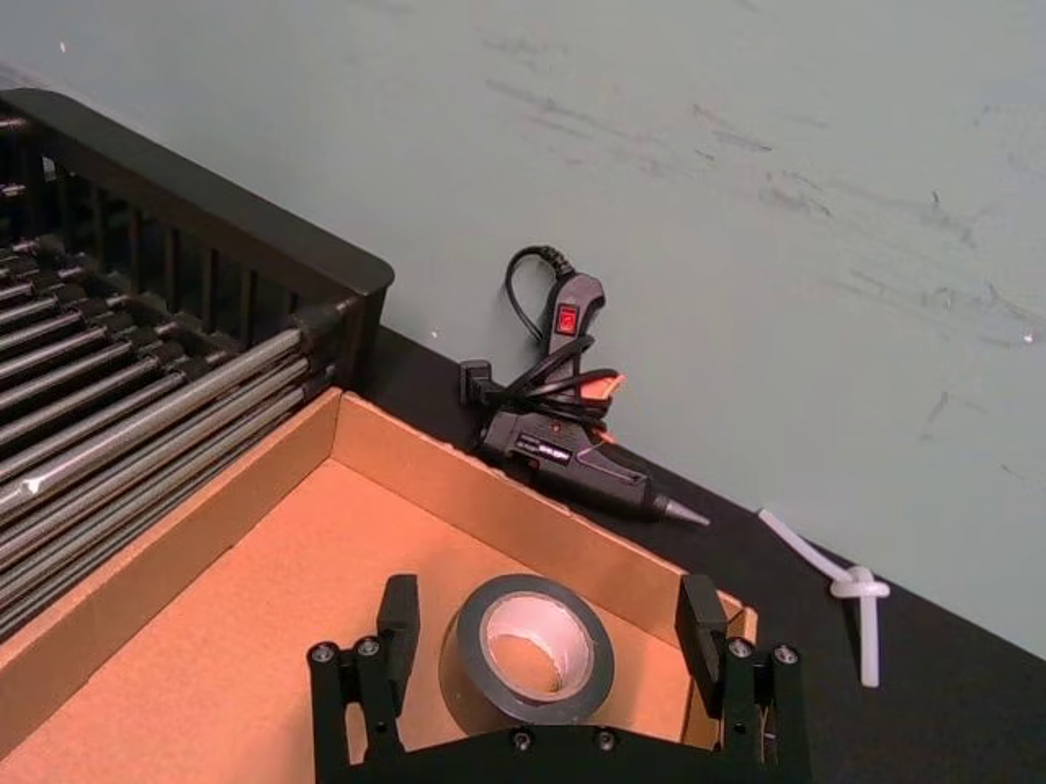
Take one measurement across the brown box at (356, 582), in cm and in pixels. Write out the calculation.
True size ≈ 20.2 cm
Edges: (46, 611), (653, 556)
Size in pixels = sqrt((653 - 46)^2 + (611 - 556)^2) = 609 px
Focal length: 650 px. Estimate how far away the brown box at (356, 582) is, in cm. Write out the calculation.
Depth = focal length * true size / size in pixels = 650 * 20.2 / 609 = 21.6 cm
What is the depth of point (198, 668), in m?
0.211
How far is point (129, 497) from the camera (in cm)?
19.9
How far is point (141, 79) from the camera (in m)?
0.389
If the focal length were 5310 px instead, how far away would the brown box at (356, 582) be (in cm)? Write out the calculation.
Depth = focal length * true size / size in pixels = 5310 * 20.2 / 609 = 176.1 cm
